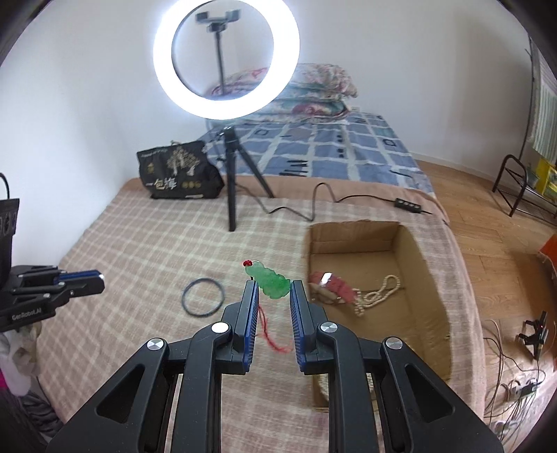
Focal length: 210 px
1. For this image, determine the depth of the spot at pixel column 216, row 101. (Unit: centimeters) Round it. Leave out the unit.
31
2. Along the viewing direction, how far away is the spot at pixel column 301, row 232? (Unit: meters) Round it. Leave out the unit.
0.40
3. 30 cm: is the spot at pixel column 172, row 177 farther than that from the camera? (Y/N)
Y
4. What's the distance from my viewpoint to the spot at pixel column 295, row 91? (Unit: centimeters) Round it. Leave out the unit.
88
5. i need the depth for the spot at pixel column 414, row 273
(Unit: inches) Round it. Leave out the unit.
10
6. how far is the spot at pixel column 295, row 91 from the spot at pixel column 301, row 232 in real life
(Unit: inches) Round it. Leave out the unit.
33
